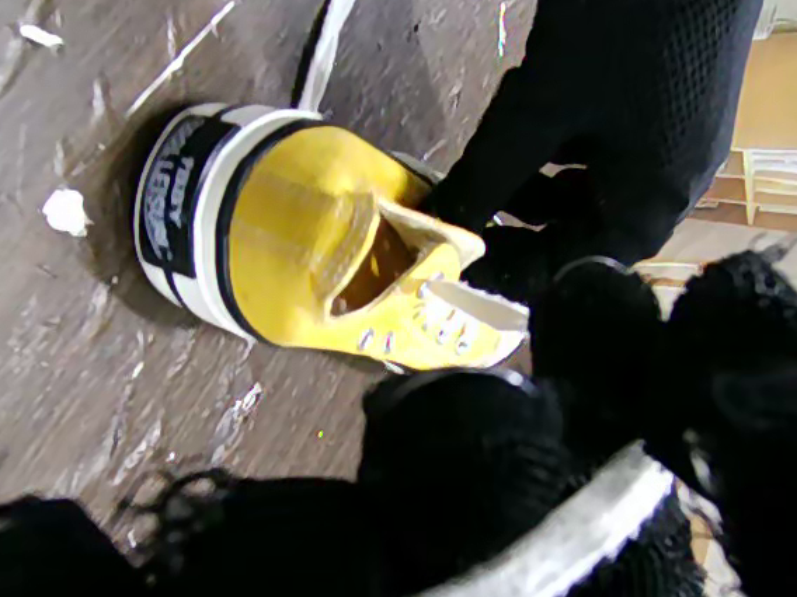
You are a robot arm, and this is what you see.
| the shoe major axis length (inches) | 3.9 |
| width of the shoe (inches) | 2.5 |
